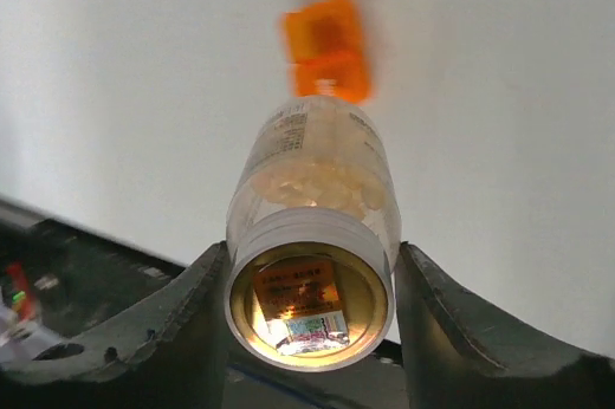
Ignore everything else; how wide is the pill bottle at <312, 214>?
4.5 cm
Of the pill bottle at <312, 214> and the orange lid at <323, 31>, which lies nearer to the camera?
the pill bottle
